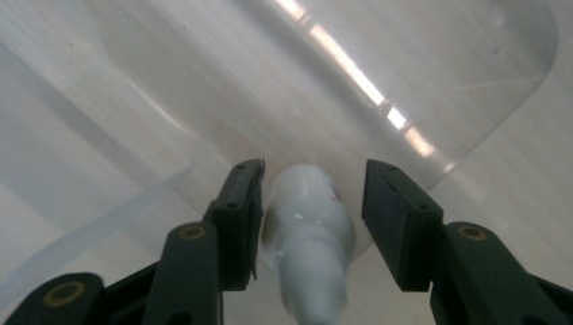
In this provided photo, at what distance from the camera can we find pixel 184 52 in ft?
0.420

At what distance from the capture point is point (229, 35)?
12.7cm

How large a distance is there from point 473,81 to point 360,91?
0.051 m

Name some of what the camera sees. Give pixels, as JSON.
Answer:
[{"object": "white bottle", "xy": [307, 237]}]

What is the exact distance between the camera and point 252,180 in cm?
9.0

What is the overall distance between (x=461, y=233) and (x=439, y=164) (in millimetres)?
79

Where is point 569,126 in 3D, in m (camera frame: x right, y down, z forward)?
(0.131, -0.017, 0.134)

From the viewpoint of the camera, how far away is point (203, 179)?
5.55 inches

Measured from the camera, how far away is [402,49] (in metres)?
0.127

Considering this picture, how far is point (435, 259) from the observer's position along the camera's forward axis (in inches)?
2.86

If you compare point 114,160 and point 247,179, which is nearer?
point 247,179

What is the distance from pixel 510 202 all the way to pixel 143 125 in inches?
7.06

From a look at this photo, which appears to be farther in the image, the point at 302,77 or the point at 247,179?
the point at 302,77

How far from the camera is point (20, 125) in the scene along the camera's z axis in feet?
0.446

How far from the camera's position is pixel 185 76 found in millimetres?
130

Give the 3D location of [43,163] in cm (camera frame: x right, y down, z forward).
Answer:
(-11.6, 0.0, 14.0)

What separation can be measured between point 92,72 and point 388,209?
136 millimetres
